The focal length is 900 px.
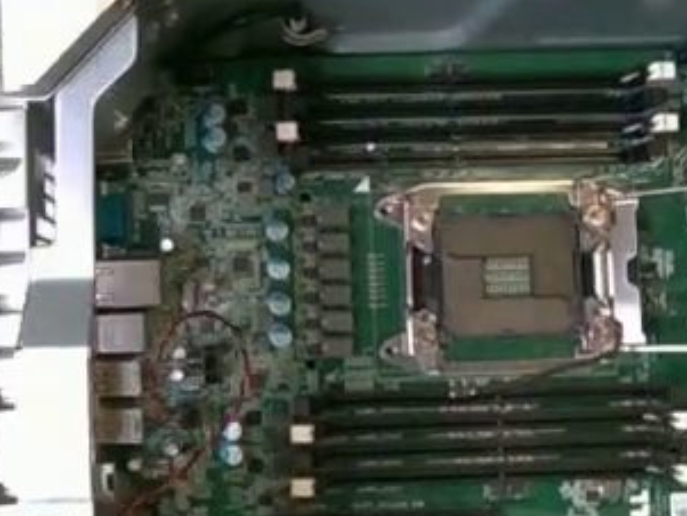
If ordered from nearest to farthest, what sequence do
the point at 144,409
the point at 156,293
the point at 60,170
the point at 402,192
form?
1. the point at 60,170
2. the point at 156,293
3. the point at 144,409
4. the point at 402,192

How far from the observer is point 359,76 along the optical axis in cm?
36.9

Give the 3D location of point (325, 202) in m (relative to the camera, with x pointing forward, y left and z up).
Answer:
(0.364, 0.008, 0.022)

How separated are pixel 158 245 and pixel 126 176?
0.099 feet

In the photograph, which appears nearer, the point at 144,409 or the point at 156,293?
the point at 156,293

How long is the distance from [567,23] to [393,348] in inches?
5.49

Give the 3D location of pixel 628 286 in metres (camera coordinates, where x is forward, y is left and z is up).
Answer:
(0.368, -0.109, -0.011)

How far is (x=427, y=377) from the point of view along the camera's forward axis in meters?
0.37

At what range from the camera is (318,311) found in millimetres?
360

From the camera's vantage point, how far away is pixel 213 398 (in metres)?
0.35

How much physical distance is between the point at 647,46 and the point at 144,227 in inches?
8.54

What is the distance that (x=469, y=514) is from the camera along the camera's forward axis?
36.3cm

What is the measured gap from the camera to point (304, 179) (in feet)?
1.19

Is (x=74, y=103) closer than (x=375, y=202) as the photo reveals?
Yes

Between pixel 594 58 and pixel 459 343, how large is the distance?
0.13 m

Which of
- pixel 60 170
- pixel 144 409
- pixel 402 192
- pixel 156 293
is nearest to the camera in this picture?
pixel 60 170

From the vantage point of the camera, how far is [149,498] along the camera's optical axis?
34.6 cm

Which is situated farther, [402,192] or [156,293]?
[402,192]

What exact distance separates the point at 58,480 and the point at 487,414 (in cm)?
20.8

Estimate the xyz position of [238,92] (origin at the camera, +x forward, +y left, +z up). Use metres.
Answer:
(0.362, 0.043, 0.067)

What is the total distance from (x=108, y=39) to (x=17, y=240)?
6.74 inches

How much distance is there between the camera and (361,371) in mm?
363

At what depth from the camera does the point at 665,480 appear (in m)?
0.38
